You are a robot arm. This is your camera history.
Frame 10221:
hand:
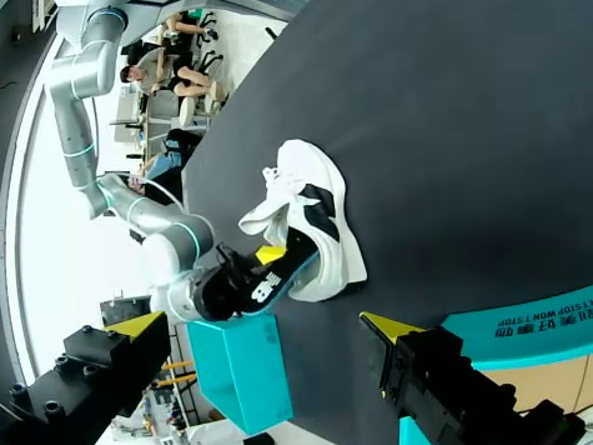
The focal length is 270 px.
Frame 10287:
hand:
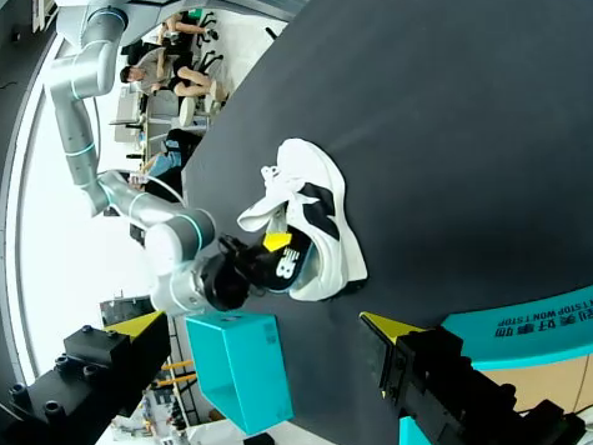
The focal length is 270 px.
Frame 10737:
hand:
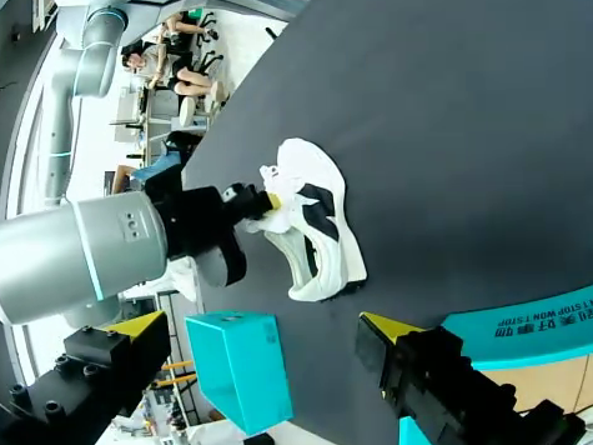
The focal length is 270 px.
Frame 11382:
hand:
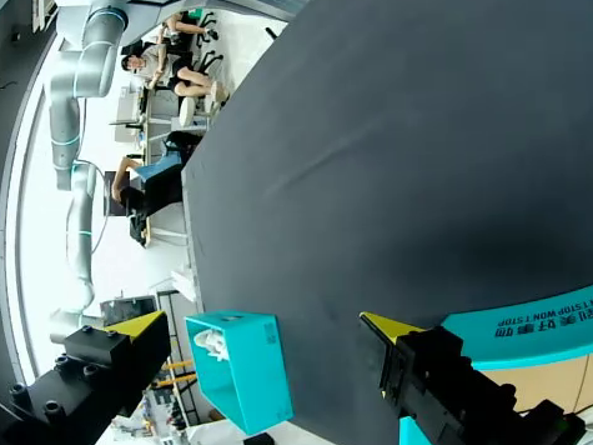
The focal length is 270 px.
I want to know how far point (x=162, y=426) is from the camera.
228.2 cm
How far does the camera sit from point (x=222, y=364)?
83.1 cm
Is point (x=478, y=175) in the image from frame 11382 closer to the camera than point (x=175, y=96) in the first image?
yes
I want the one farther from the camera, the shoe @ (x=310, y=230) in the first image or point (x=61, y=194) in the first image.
point (x=61, y=194) in the first image
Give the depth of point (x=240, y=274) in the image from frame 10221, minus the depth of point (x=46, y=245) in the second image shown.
-164.1 cm
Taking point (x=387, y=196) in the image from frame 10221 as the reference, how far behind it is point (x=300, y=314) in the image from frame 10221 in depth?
16.8 cm
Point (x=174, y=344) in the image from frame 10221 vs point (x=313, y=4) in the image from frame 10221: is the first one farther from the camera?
yes
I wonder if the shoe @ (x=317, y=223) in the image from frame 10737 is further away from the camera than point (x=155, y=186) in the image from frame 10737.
no
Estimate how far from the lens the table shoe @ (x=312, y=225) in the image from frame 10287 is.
38.3 cm
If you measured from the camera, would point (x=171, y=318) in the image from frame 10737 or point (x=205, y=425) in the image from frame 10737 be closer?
point (x=205, y=425) in the image from frame 10737
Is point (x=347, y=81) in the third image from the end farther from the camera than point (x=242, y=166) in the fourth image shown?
no
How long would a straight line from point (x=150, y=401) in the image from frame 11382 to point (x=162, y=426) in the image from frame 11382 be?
41.8 cm
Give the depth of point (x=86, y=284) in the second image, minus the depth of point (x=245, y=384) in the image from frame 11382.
176.8 cm
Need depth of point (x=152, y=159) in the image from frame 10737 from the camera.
275.1 cm
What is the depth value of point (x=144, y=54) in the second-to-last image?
226.1 cm
